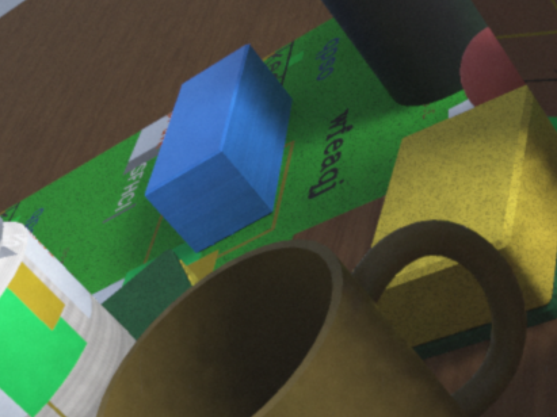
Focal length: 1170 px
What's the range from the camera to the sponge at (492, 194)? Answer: From the viewpoint of this photo, the sponge at (492, 194) is 15.0in away.
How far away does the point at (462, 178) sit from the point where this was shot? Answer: Measured from the camera, the point at (462, 178) is 15.8in away.
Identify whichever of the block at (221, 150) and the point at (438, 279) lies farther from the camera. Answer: Of the block at (221, 150) and the point at (438, 279), the camera is farther from the block at (221, 150).
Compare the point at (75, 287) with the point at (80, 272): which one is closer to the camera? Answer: Of the point at (75, 287) and the point at (80, 272), the shallower in depth is the point at (75, 287).
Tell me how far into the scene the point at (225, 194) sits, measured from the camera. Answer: From the viewpoint of this photo, the point at (225, 194) is 21.9in away.
